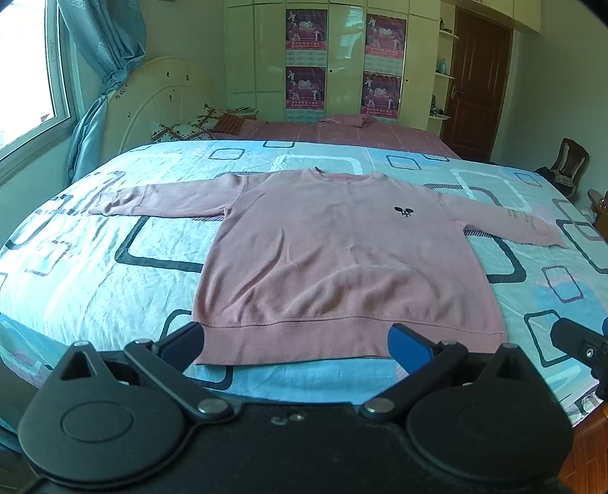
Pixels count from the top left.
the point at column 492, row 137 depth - 284.4 centimetres
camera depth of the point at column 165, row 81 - 135.8 centimetres
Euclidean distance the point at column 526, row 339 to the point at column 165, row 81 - 198.3 centimetres
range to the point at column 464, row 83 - 247.5 centimetres
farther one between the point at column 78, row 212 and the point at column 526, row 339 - the point at column 78, row 212
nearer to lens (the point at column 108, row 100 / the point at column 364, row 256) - the point at column 364, row 256
